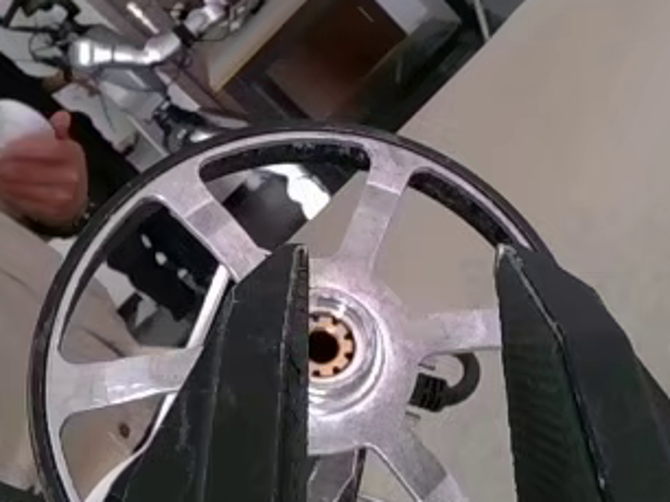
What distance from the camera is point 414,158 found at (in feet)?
0.362

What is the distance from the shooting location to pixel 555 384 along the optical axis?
8.3 cm

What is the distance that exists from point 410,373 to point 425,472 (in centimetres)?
1.3

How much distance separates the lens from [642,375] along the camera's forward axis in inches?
3.20

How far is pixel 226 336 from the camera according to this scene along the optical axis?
8.6 cm

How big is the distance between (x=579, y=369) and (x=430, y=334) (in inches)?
1.41

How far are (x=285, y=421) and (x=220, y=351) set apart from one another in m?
0.011

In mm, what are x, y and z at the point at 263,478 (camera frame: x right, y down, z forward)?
(-6, 18, 70)

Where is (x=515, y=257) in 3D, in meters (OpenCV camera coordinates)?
(0.020, 0.001, 0.099)

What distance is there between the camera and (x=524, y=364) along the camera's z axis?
0.092m

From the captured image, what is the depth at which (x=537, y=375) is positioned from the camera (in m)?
0.088

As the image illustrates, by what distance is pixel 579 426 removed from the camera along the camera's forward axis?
0.254ft

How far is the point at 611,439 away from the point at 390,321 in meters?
0.042

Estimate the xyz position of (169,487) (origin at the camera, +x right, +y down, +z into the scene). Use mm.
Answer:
(-13, 19, 71)

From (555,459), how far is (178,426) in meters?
0.034

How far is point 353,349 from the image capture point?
0.367 ft

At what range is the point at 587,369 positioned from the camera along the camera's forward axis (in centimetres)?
8.1
